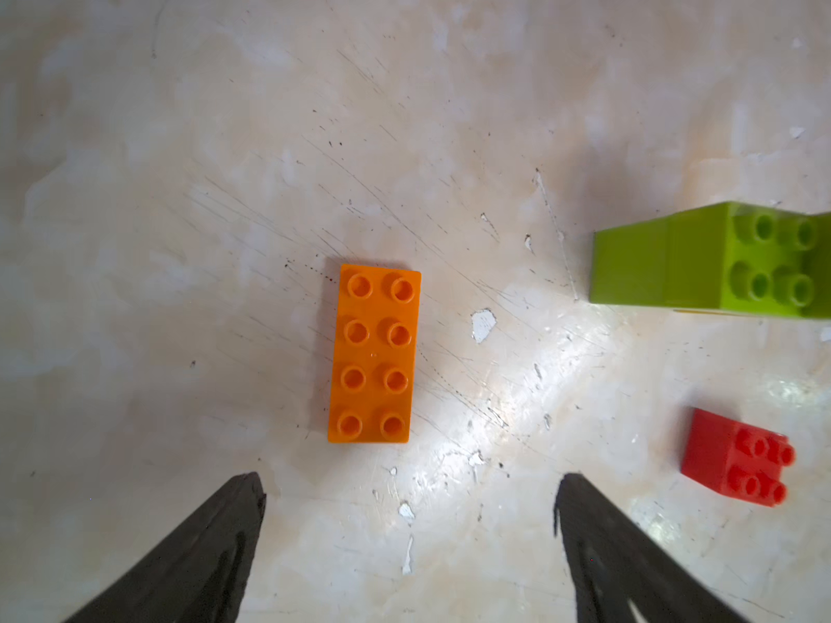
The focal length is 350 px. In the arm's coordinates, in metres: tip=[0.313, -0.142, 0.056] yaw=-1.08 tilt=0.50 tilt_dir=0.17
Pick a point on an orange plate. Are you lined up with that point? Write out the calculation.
Orange plate: at (379, 293)
Going straight down, the gripper lands at: (386, 441)
Offset right in the image ≈ -0.003 m
Offset up in the image ≈ 0.052 m
Image right, in the arm's axes = (cos(yaw), sin(yaw)) = (cos(-1.08), sin(-1.08)) = (0.471, -0.882)
Image up, in the arm's axes = (-sin(yaw), cos(yaw)) = (0.882, 0.471)
Move = offset right × image right + offset up × image up = -0.003 × (0.471, -0.882) + 0.052 × (0.882, 0.471) = (0.044, 0.027) m
Goal = tip + move = (0.313, -0.142) + (0.044, 0.027) = (0.357, -0.115) m
Length of the move = √(0.044² + 0.027²) = 0.052 m
Lined up (within 0.02 m)? 0.052 ≥ 0.02, so no
